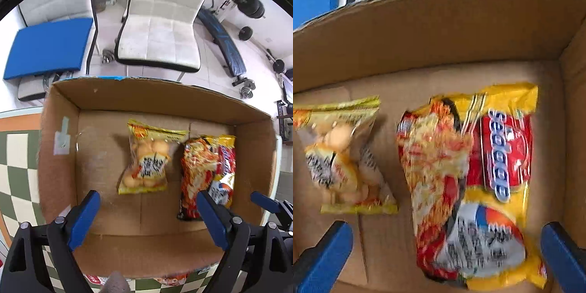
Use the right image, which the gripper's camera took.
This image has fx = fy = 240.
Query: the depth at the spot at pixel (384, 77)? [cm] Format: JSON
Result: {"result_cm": 20.1}
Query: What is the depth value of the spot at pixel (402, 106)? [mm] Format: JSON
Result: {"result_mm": 196}
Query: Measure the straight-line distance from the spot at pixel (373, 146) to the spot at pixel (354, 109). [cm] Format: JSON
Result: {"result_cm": 3.6}
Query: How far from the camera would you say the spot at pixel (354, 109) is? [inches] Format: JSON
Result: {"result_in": 7.5}
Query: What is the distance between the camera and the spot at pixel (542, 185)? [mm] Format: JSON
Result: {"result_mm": 176}
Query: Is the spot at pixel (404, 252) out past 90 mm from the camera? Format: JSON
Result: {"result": true}
